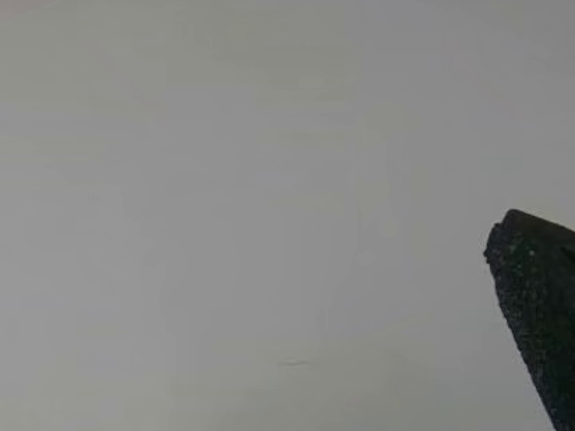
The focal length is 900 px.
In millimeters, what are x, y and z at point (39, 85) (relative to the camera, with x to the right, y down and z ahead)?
(-101, -54, 360)

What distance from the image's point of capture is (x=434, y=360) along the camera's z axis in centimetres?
26.7

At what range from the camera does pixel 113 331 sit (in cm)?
26.8

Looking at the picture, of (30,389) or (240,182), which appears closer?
(30,389)

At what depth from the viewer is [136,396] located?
252 millimetres

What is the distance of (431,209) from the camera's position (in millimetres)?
311

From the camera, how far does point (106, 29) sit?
389mm

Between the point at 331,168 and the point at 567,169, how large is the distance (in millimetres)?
76

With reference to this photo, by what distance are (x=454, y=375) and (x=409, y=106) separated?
0.398ft

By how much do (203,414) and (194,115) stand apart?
0.136m

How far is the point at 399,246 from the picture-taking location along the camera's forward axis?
29.9 cm

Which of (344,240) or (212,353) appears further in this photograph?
(344,240)

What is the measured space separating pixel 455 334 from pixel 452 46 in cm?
14.5

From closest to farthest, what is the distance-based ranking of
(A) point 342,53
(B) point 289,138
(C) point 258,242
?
(C) point 258,242
(B) point 289,138
(A) point 342,53

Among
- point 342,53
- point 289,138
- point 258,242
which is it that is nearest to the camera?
point 258,242

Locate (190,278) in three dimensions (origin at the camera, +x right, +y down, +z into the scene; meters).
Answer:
(-0.031, 0.020, 0.285)

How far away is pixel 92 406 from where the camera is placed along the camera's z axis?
24.9 cm

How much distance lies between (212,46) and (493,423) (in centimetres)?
19.7

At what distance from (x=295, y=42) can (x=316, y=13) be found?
23 millimetres

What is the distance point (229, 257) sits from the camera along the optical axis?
293 mm

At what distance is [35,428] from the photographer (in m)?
0.242

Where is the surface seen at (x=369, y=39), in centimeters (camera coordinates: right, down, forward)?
(3.0, -7.0, 38.3)
